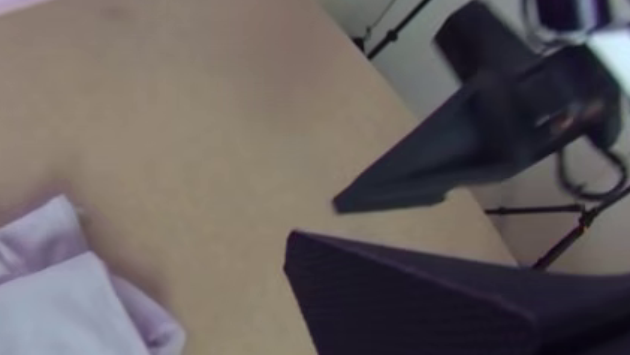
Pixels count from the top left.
Prompt: farther from camera: the spot at pixel (472, 291) than the spot at pixel (222, 322)? Yes or no?
Response: No.

Prompt: farther from camera: the spot at pixel (323, 54) than the spot at pixel (274, 309)? Yes or no?
Response: Yes.

Prompt: farther from camera: the spot at pixel (249, 69) than the spot at pixel (397, 57)? Yes or no?
Response: No.

Prompt: the depth at the spot at pixel (469, 244)?
Response: 67cm.

